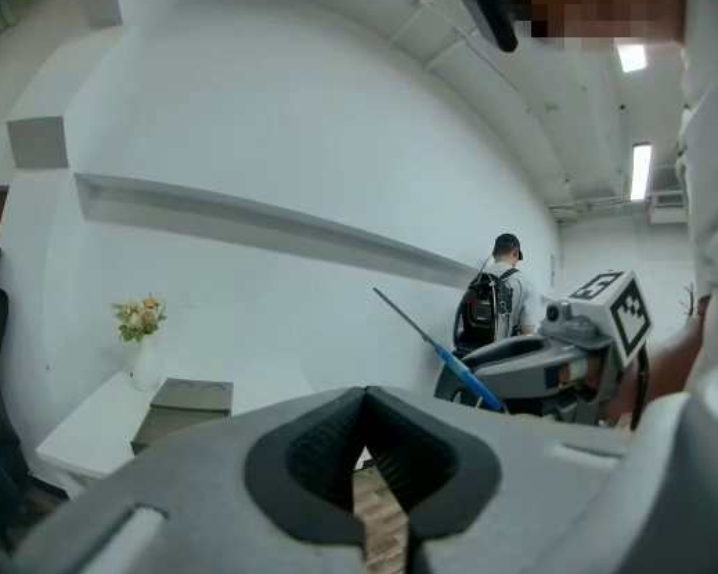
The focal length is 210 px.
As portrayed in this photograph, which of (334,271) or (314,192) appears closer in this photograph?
(314,192)

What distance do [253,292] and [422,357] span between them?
1.156 m

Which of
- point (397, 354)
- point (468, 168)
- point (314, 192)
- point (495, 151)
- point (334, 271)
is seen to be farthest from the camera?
point (495, 151)

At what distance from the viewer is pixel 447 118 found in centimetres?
136.3

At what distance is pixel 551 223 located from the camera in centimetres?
294.0

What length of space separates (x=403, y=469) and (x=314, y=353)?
1.012m

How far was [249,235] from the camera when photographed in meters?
0.862

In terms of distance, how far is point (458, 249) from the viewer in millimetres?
1348

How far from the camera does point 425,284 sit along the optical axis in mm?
1391

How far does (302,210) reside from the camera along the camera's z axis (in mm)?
819

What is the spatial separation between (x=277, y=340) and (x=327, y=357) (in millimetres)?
274

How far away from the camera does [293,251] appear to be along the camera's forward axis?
963 mm

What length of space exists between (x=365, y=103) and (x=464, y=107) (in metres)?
1.317

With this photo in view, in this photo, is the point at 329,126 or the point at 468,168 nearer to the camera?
the point at 329,126

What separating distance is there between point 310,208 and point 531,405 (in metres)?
0.899

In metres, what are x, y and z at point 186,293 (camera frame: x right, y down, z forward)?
(-0.724, 0.027, 0.738)

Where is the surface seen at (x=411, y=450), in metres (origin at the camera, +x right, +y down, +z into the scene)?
(0.020, 0.063, 0.067)

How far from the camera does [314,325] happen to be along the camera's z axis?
1.019 m

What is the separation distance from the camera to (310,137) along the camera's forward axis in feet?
2.716

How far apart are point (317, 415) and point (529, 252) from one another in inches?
121.18

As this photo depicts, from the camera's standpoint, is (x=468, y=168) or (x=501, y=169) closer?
(x=468, y=168)

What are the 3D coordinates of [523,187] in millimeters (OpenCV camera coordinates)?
(2202, -1357, 2203)

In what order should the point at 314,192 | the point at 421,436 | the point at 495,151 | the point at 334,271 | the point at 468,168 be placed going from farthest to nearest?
the point at 495,151 → the point at 468,168 → the point at 334,271 → the point at 314,192 → the point at 421,436
